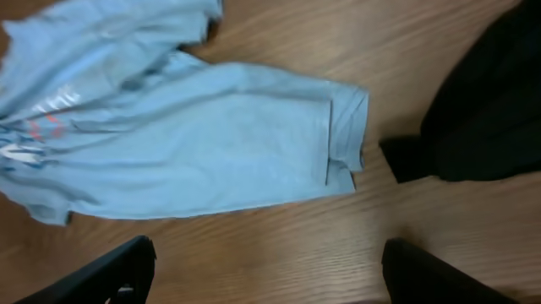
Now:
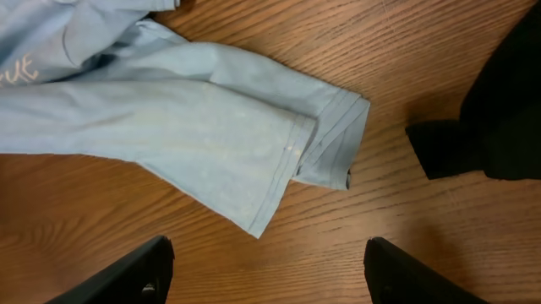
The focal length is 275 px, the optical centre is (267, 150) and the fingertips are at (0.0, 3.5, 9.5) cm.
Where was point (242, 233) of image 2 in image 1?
[244, 235]
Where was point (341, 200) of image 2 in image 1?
[330, 203]
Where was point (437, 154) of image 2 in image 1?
[404, 162]
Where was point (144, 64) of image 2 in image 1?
[174, 85]
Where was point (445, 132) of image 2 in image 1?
[409, 144]
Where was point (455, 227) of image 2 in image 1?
[421, 226]
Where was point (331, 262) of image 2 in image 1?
[321, 259]
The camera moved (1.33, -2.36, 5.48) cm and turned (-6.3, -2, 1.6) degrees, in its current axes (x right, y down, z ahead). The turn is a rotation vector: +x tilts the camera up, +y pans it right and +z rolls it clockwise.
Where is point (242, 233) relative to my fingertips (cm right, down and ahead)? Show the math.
Same point in image 1: (244, 235)
Lens distortion: small
With the camera's turn undone = (244, 235) rotated by (6.3, 2, -1.6) degrees = (256, 203)
Parallax in y = 203 − 233 = -30 px
Pixels from centre = 203 − 150 = 53 px
Depth = (focal length × move down − pixels from centre × move ahead) / parallax = (275 × (-2.36) − 53 × 5.48) / (-30) = (-649 − 290.44) / (-30) = -939.44 / (-30) = 31.3 cm
Right of the camera = (x − centre x) × depth / focal length = (242 − 267) × 31.3 / 275 = -2.8 cm
Down from the camera = (y − centre y) × depth / focal length = (233 − 150) × 31.3 / 275 = 9.4 cm
Offset = (right, down, depth) − fingertips = (-2.8, 9.4, 31.3) − (0.0, 3.5, 9.5) = (-2.8, 5.9, 21.8) cm
Between the fingers? no
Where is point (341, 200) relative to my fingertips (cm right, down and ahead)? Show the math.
Same point in image 1: (330, 203)
Lens distortion: small
With the camera's turn undone = (330, 203) rotated by (6.3, 2, -1.6) degrees = (340, 171)
Parallax in y = 171 − 200 = -29 px
Pixels from centre = 171 − 150 = 21 px
Depth = (focal length × move down − pixels from centre × move ahead) / parallax = (275 × (-2.36) − 21 × 5.48) / (-29) = (-649 − 115.08) / (-29) = -764.08 / (-29) = 26.3 cm
Right of the camera = (x − centre x) × depth / focal length = (341 − 267) × 26.3 / 275 = 7.1 cm
Down from the camera = (y − centre y) × depth / focal length = (200 − 150) × 26.3 / 275 = 4.8 cm
Offset = (right, down, depth) − fingertips = (7.1, 4.8, 26.3) − (0.0, 3.5, 9.5) = (7.1, 1.3, 16.8) cm
Between the fingers? no
